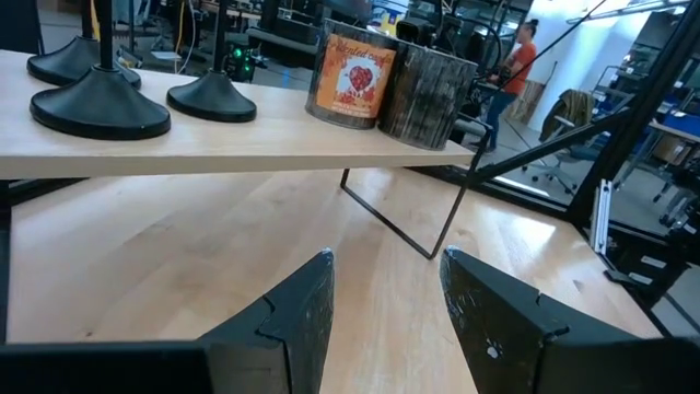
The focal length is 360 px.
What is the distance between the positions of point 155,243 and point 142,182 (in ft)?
0.416

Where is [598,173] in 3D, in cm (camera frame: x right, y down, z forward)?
(48.3, -5.3, 68.8)

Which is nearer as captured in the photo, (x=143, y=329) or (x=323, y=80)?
(x=143, y=329)

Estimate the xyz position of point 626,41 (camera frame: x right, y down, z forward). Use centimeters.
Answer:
(325.7, -190.0, 417.0)

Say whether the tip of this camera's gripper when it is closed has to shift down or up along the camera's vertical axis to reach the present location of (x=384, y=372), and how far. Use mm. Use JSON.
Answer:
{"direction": "down", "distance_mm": 118}

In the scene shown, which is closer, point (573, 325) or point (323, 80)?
point (573, 325)

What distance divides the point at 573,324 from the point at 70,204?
17.36 inches

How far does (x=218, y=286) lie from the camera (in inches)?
12.34

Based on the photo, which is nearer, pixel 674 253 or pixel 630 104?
pixel 630 104

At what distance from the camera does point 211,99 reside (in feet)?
0.864

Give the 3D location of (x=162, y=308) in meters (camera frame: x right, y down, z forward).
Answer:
(-0.150, 0.084, 0.277)

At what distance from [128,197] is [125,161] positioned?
0.254m

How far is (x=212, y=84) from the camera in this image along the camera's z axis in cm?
26.9

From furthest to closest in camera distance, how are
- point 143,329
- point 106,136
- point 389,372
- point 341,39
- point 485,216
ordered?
point 485,216
point 341,39
point 389,372
point 143,329
point 106,136

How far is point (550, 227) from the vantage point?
677 mm

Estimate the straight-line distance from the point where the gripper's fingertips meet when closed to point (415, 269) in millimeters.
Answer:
325

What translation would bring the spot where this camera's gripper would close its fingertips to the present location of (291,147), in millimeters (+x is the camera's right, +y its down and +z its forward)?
(-54, -58, 147)

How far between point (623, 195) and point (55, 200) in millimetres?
5585

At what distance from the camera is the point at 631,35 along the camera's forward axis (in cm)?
413.6

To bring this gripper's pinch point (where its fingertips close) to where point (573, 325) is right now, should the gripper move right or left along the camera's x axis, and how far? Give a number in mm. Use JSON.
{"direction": "right", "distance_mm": 28}

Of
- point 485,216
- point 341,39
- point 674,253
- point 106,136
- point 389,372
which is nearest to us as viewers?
point 106,136

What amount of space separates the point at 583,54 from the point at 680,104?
3.894ft

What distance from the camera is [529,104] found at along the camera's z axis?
4.911 m

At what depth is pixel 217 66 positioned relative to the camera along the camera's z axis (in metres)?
0.278

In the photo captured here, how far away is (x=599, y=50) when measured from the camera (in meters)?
4.309

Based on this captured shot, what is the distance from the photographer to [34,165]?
6.18 inches

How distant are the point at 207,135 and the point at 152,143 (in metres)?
0.040
